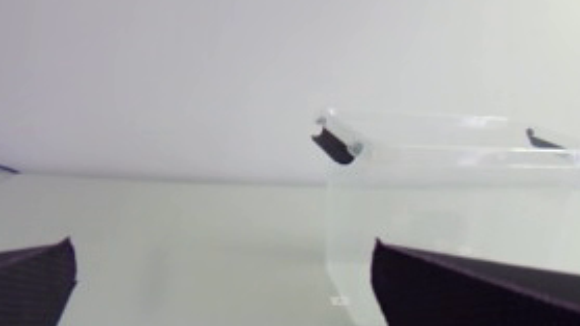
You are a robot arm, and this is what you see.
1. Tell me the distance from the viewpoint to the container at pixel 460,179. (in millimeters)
Around 370 millimeters
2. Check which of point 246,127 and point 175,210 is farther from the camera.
Point 246,127
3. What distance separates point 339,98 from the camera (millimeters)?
Around 809 millimeters
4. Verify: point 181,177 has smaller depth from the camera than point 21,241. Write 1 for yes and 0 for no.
0
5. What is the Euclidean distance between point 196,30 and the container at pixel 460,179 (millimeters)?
Around 522 millimeters
